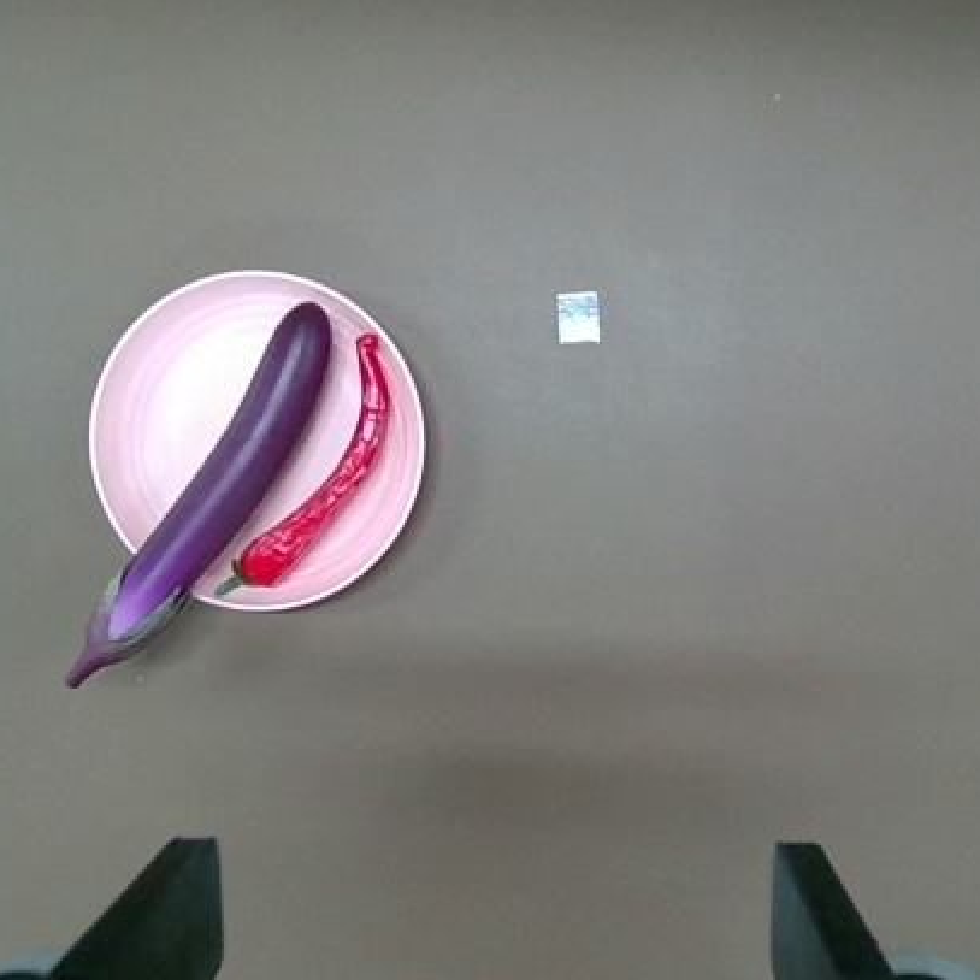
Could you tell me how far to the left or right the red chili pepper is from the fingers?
Roughly 15.8 centimeters to the left for the red chili pepper.
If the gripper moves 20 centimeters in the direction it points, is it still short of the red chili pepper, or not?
yes
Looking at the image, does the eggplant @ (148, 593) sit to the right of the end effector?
no
